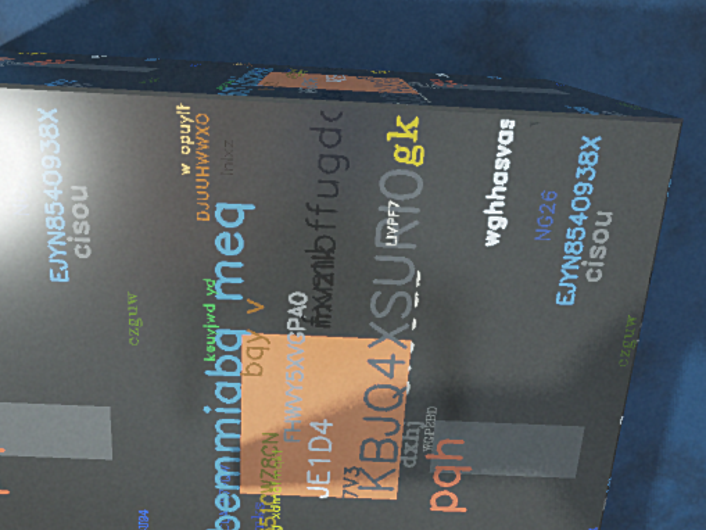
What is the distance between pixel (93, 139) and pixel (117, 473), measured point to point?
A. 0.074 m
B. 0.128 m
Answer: A
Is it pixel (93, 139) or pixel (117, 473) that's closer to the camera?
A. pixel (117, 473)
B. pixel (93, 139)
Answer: B
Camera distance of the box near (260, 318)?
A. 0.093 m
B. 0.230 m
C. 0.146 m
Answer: C
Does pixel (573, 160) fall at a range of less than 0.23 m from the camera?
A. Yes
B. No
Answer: A
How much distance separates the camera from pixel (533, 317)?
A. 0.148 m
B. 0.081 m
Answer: A
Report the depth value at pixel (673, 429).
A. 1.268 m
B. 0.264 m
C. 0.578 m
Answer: B
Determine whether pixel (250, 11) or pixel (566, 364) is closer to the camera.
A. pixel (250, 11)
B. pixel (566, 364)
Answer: B
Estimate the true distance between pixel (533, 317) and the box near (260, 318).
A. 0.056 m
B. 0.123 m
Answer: A
